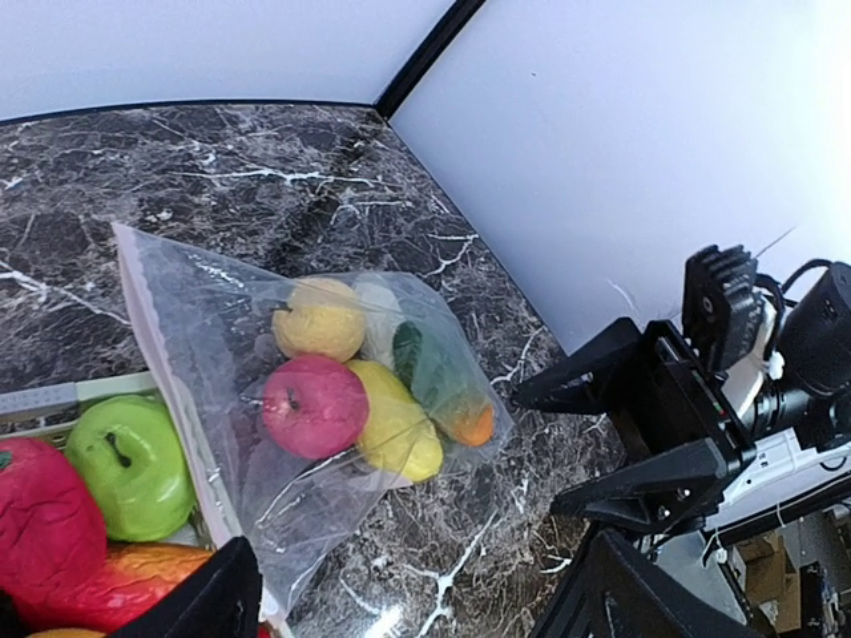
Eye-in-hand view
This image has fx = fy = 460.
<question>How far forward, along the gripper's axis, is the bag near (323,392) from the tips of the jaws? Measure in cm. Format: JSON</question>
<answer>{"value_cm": 19.7}</answer>
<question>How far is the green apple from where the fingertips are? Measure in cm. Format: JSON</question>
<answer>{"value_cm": 16.9}</answer>
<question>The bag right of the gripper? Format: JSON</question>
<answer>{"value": false}</answer>
